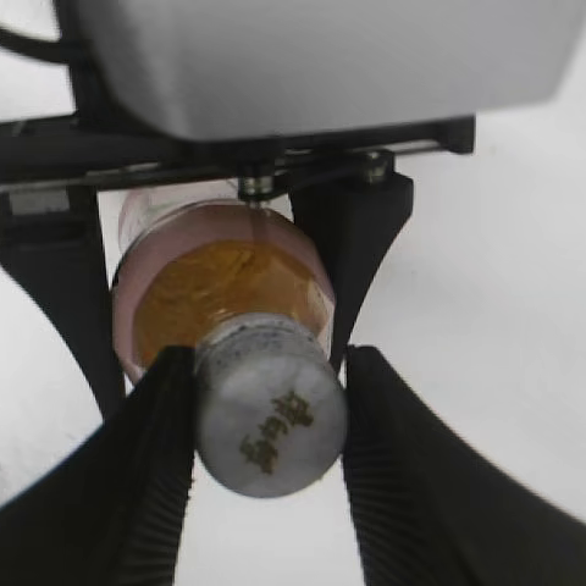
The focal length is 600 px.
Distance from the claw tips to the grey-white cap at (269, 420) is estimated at 0.8 in.
